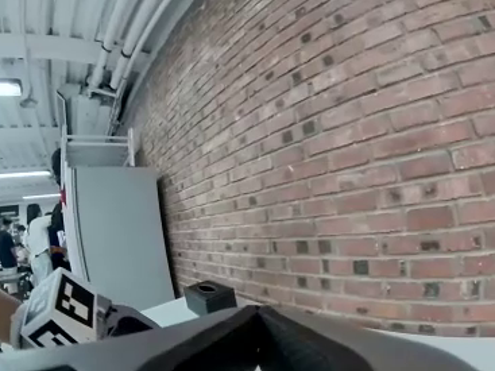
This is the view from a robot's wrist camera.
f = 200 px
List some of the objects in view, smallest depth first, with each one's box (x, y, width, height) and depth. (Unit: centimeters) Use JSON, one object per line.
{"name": "white cabinet", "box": [62, 132, 112, 178], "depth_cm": 106.4}
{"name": "white metal rack", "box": [62, 128, 73, 39], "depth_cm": 154.0}

